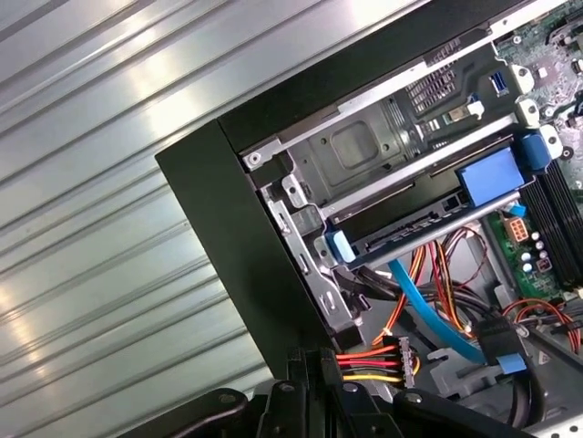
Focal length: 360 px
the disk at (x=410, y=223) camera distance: 0.19 meters
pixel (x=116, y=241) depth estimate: 0.36 meters
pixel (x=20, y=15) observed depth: 0.33 meters
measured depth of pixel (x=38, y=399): 0.38 meters
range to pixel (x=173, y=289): 0.36 meters
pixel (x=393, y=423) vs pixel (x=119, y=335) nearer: pixel (x=393, y=423)
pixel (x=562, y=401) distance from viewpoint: 0.24 meters
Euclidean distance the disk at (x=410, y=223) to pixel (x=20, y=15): 0.40 meters
